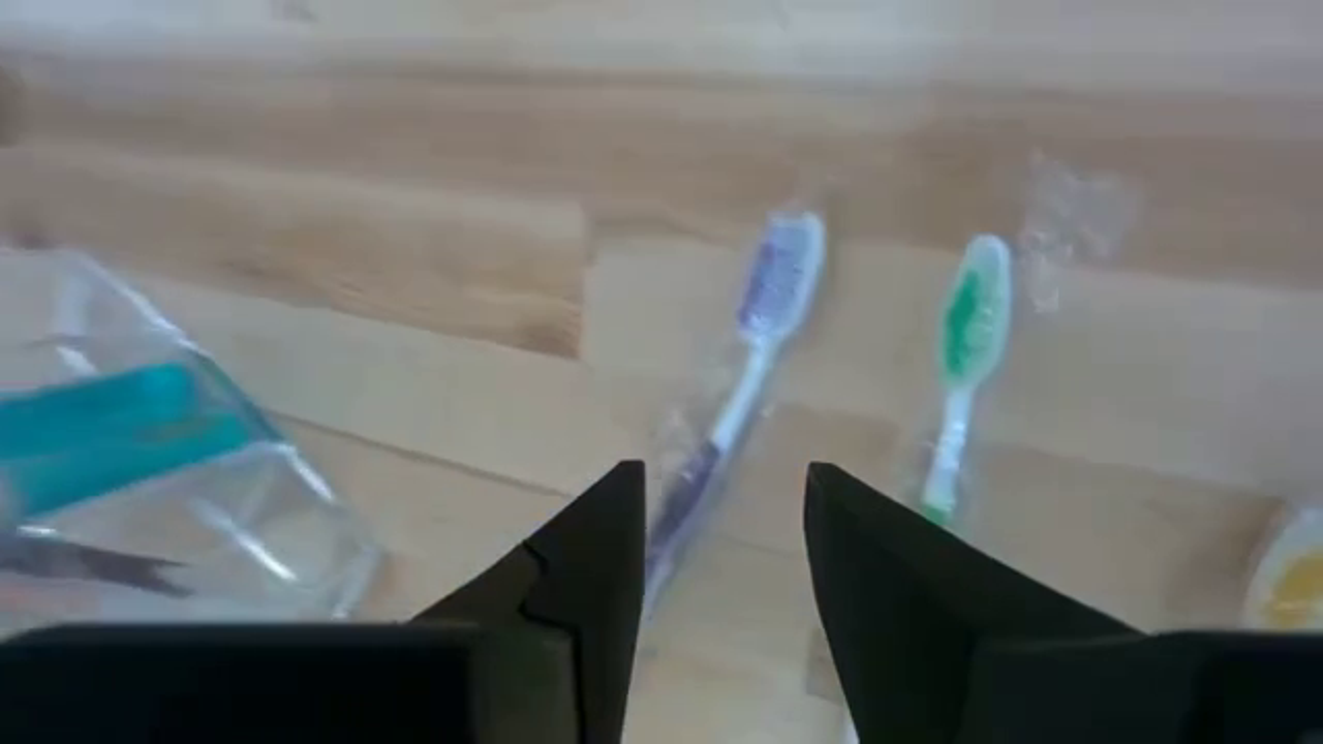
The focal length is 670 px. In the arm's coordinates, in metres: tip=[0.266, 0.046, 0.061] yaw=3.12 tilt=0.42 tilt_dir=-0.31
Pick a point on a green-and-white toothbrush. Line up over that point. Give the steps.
Green-and-white toothbrush: pixel (976, 319)
Where the gripper would land: (816, 380)
Offset right in the image: about 0.037 m
Offset up in the image: about 0.020 m
Image right, in the arm's axes = (cos(yaw), sin(yaw)) = (cos(3.12), sin(3.12)) = (-1.000, 0.022)
Image up, in the arm's axes = (-sin(yaw), cos(yaw)) = (-0.022, -1.000)
Move = offset right * image right + offset up * image up = 0.037 * (-1.000, 0.022) + 0.020 * (-0.022, -1.000) = (-0.037, -0.019) m
New position = tip + move = (0.266, 0.046) + (-0.037, -0.019) = (0.229, 0.027) m
Length of the move = sqrt((-0.037)^2 + (-0.019)^2) = 0.042 m
Already lined up (within 0.02 m)? 0.042 >= 0.02, so no
